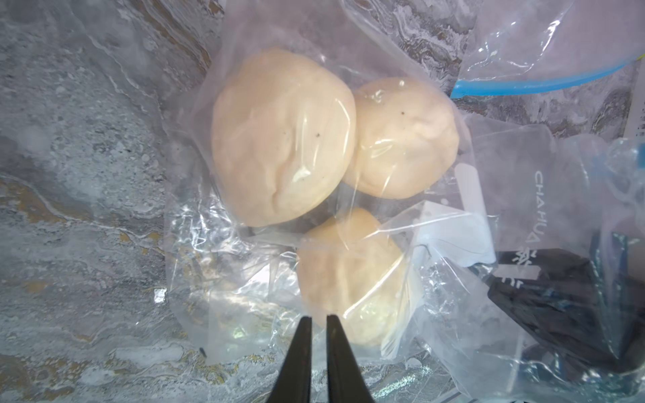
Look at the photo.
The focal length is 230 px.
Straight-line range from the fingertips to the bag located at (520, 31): 327 millimeters.
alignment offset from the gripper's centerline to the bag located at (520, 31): Right 208 millimeters, up 127 millimeters.
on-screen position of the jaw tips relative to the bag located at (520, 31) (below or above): Below.
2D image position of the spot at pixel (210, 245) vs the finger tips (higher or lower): Higher.
